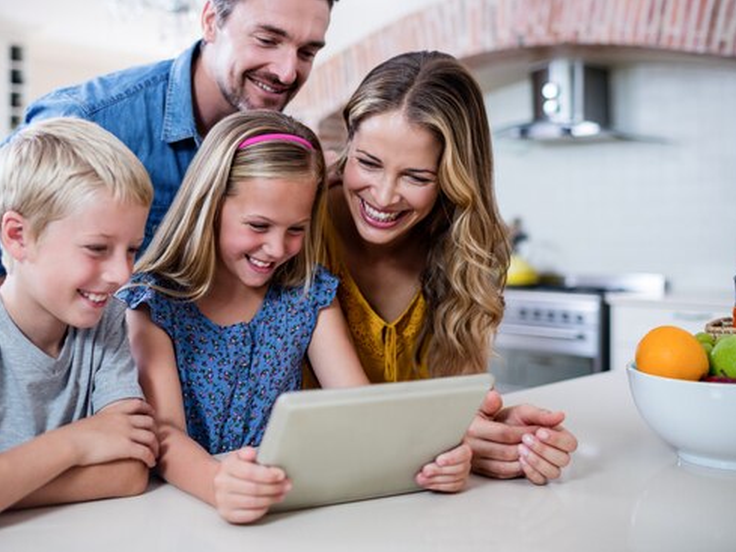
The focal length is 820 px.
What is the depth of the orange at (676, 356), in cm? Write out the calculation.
Opposite edges: (634, 356), (708, 356)
True size ≈ 9.6 cm
Apparent size = 708 - 634 = 74 px
Distance = focal length · true size / apparent size = 820 · 9.6 / 74 = 106.4 cm
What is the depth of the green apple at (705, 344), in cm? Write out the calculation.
Opposite edges: (695, 334), (709, 358)
True size ≈ 3.8 cm
Apparent size = √((709 - 695)² + (358 - 334)²) = 28 px
Distance = focal length · true size / apparent size = 820 · 3.8 / 28 = 111.3 cm
